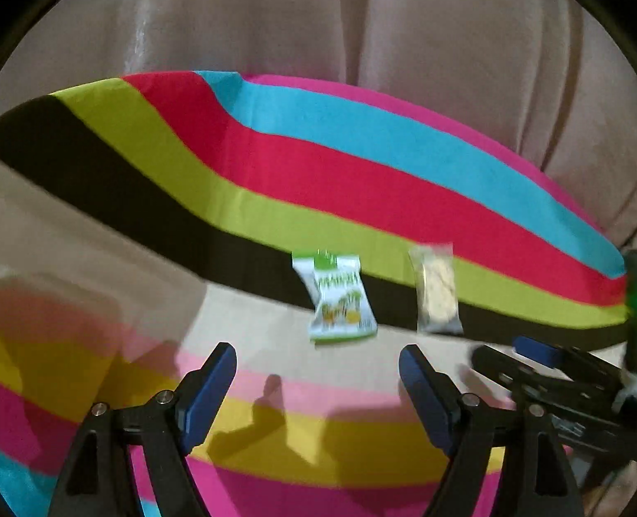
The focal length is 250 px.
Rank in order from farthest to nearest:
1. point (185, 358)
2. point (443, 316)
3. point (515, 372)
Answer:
point (443, 316)
point (185, 358)
point (515, 372)

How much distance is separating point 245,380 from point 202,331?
0.050m

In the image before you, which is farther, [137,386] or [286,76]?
[286,76]

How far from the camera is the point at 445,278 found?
23.9cm

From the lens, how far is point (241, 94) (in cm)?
23.8

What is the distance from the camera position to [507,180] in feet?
0.847

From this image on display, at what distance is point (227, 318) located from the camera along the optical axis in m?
0.191

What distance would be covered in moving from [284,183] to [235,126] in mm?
84

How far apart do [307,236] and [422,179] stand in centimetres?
14.6

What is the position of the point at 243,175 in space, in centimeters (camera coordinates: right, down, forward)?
(-7.4, -8.4, 23.8)

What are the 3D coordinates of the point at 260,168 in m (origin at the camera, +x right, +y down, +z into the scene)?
(-0.059, -0.093, 0.247)

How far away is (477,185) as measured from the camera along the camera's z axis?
0.855ft

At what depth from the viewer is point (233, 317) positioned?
7.61 inches

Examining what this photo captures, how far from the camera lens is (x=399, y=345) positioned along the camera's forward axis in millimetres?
205

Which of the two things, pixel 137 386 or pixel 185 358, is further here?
pixel 185 358

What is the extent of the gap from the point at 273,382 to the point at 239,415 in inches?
1.42

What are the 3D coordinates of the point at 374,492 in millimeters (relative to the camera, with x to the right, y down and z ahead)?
(38, 152, 110)

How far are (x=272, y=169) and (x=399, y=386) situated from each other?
23.5 cm

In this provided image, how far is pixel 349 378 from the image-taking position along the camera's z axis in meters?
0.177

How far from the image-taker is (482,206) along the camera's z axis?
0.263 metres

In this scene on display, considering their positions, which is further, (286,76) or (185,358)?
(286,76)

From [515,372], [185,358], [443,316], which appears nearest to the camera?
[515,372]

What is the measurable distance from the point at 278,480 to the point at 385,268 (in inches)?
8.14
